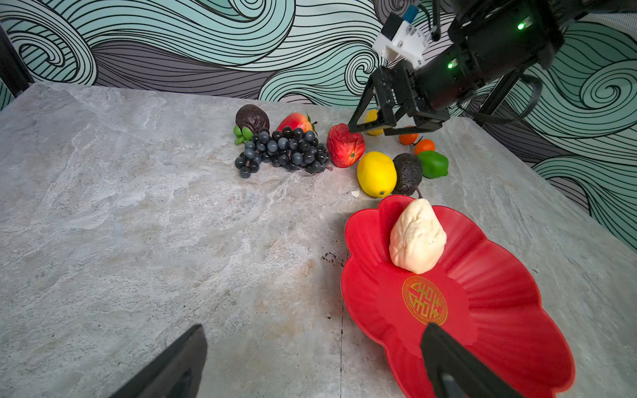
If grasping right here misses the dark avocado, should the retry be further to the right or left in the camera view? right
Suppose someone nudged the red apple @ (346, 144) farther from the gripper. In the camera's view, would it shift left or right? right
